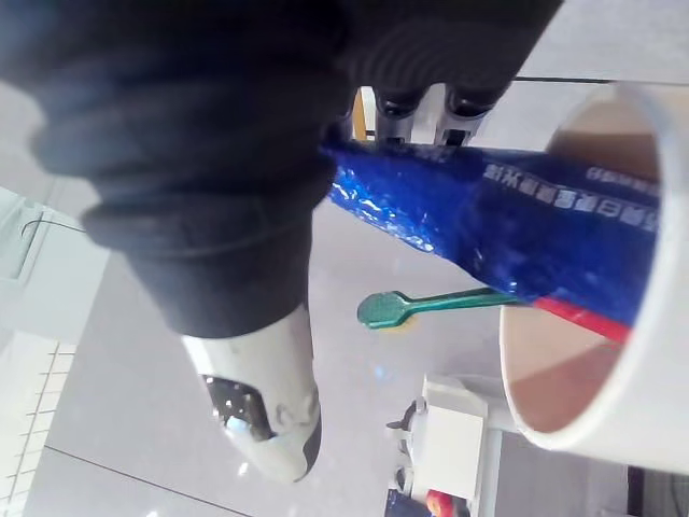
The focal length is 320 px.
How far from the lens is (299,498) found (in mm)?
854

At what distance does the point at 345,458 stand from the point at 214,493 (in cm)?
36.7

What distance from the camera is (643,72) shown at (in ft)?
1.106

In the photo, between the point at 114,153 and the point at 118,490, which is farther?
the point at 118,490

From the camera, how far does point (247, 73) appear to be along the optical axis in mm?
46

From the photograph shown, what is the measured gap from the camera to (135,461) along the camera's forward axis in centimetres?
90.1

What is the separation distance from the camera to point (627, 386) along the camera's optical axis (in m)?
0.070

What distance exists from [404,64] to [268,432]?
96 millimetres

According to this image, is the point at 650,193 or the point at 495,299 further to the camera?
the point at 495,299

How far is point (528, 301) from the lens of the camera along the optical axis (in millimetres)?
96

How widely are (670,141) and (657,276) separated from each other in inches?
1.11

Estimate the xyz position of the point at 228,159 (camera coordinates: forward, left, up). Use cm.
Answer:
(5.0, 1.6, 1.7)

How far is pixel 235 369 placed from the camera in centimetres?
7.0

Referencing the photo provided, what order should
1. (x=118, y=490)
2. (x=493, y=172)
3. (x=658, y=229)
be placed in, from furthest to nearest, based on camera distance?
(x=118, y=490) → (x=493, y=172) → (x=658, y=229)

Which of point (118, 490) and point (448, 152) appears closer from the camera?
point (448, 152)

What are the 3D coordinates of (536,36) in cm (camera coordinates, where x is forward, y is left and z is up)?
(7.6, -4.8, 5.5)

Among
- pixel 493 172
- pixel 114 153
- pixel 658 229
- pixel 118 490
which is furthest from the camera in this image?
pixel 118 490

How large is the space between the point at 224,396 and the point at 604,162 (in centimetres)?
13.3

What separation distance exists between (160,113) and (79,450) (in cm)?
124.9

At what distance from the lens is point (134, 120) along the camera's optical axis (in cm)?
4.6

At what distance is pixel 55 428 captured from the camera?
933 millimetres

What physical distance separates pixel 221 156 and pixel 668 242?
0.290ft

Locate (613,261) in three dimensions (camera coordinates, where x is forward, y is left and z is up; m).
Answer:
(0.085, -0.073, 0.002)
